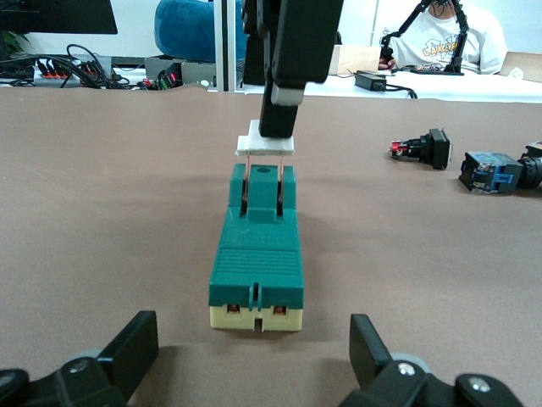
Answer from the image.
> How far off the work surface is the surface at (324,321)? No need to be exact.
approx. 0 centimetres
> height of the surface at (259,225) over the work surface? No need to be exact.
approx. 3 centimetres
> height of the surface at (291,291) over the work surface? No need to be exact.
approx. 3 centimetres
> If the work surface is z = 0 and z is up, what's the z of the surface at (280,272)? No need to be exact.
approx. 3 centimetres
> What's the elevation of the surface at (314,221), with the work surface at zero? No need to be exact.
approx. 0 centimetres
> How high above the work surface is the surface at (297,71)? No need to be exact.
approx. 11 centimetres
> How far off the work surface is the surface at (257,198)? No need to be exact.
approx. 4 centimetres
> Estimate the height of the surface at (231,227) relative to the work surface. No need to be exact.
approx. 3 centimetres
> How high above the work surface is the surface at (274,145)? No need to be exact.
approx. 6 centimetres
